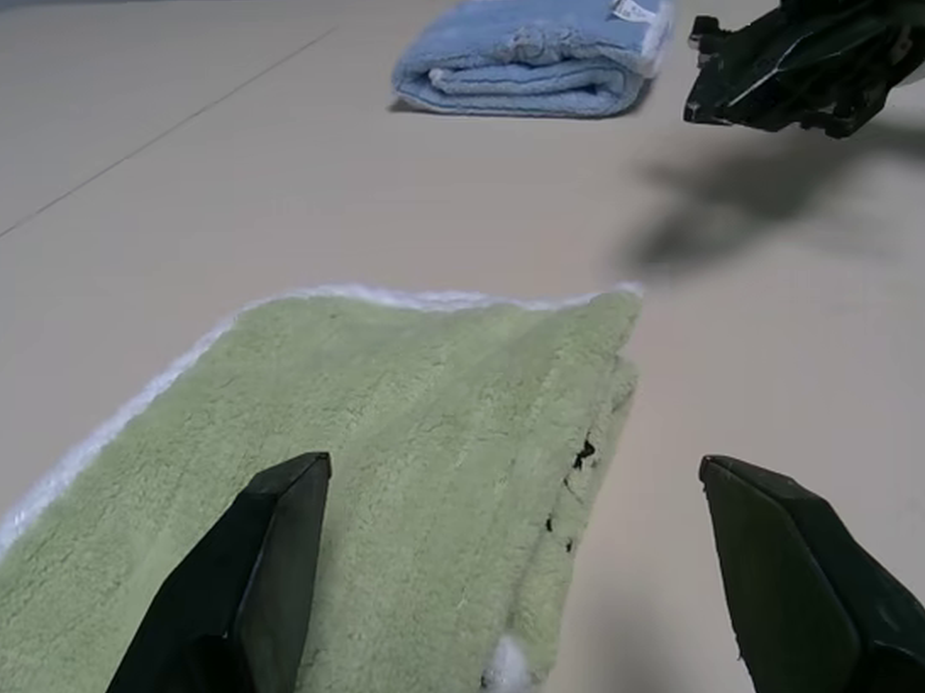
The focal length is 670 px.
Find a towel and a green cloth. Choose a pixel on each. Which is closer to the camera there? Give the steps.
Towel: at (495, 56), depth: about 41.9 cm
Green cloth: at (454, 417), depth: about 18.8 cm
Comparison: 18.8 < 41.9
Closer: green cloth
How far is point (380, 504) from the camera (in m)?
0.176
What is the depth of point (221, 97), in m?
0.544
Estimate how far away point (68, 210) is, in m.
0.414
